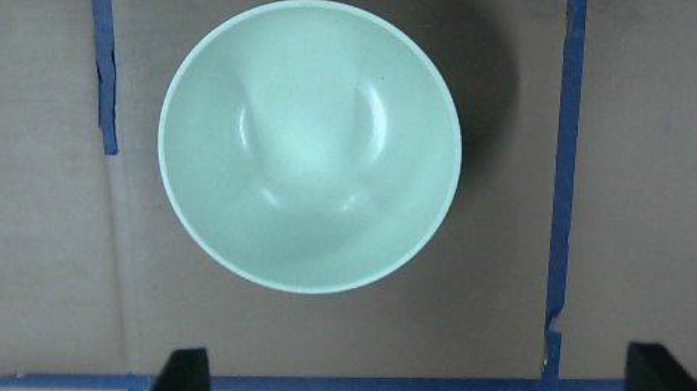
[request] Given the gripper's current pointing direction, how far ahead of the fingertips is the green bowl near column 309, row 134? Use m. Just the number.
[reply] 0.197
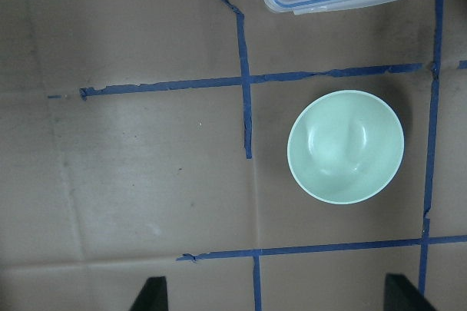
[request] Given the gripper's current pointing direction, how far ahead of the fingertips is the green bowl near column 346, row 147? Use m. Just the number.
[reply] 0.307
